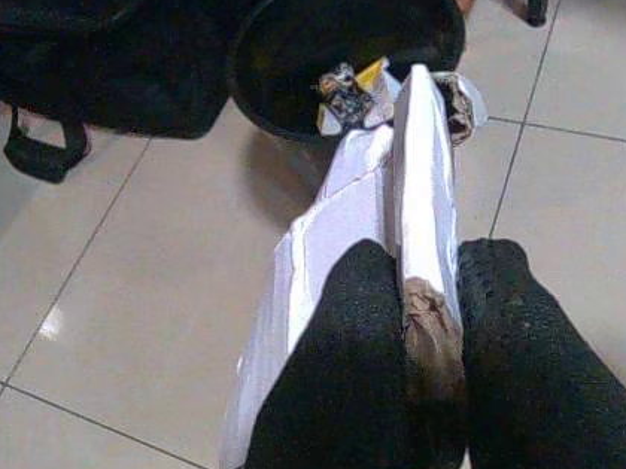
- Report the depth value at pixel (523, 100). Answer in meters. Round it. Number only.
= 0.85
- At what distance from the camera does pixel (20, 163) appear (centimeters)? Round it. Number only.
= 101
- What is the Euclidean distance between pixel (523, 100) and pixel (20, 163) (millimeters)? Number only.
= 784
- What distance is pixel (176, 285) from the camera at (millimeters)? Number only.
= 858
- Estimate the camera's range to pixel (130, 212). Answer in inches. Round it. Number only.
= 37
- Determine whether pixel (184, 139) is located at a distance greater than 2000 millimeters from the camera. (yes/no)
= no
